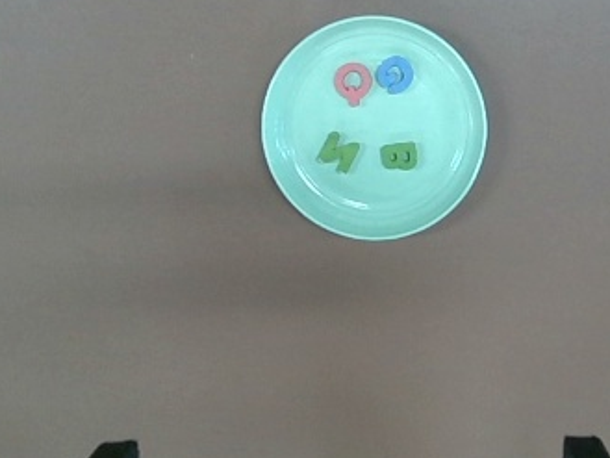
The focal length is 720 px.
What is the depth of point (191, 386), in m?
0.715
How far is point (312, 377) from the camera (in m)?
0.706
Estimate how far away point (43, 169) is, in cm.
68.0
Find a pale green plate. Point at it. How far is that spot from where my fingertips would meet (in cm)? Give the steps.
Where the fingertips would meet: at (351, 451), depth: about 16.4 cm
Pale green plate: at (305, 125), depth: about 65.3 cm
Ahead = object depth - fingertip depth = 65.3 - 16.4 = 48.9 cm
Right of the fingertips: about -7.4 cm
Down from the fingertips: about -11.9 cm
Total distance = sqrt(ahead^2 + right^2 + down^2) = sqrt(48.9^2 + (-7.4)^2 + (-11.9)^2) = 50.9 cm
